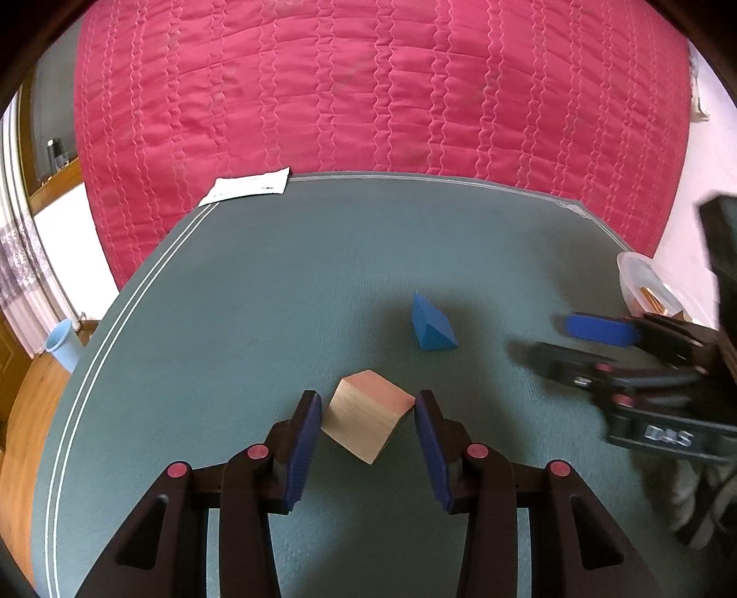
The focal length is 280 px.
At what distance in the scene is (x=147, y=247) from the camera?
0.509 metres

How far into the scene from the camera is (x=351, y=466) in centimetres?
13.0

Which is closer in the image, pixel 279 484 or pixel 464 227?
pixel 279 484

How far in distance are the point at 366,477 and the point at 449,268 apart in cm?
19.4

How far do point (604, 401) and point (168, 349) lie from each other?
0.267m

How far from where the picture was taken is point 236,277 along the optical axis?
0.237 meters

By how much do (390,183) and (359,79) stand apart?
0.207 meters

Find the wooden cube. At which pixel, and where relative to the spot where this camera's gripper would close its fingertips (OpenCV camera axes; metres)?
[367, 416], offset (-0.001, 0.003, -0.019)

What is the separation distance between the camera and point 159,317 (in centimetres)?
19.8

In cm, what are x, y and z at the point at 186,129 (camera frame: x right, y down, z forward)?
(-35.1, -36.9, 36.0)

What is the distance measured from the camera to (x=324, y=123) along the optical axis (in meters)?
0.401

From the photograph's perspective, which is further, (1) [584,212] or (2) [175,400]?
(1) [584,212]

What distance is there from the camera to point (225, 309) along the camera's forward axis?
20.7 centimetres

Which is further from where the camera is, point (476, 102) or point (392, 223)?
point (476, 102)

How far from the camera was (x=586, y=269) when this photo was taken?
275 mm

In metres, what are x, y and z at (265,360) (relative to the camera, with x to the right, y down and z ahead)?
(-0.068, 0.024, 0.175)

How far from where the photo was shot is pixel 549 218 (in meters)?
0.376

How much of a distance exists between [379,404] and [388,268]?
161 mm
